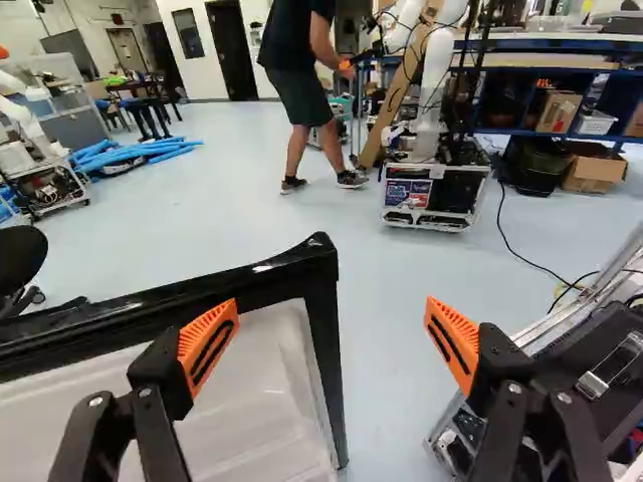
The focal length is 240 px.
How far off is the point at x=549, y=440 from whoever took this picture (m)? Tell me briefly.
In this image, the depth of the point at x=549, y=440 is roughly 0.10 m.
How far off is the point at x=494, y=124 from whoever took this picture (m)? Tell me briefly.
In this image, the depth of the point at x=494, y=124 is roughly 1.89 m.
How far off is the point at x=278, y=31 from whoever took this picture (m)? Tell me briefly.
In this image, the depth of the point at x=278, y=31 is roughly 1.40 m.
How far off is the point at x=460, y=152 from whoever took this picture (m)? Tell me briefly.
In this image, the depth of the point at x=460, y=152 is roughly 1.41 m.
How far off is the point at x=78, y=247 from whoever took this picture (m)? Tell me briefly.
In this image, the depth of the point at x=78, y=247 is roughly 1.65 m.
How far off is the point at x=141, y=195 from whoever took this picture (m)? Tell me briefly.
In this image, the depth of the point at x=141, y=195 is roughly 2.28 m.
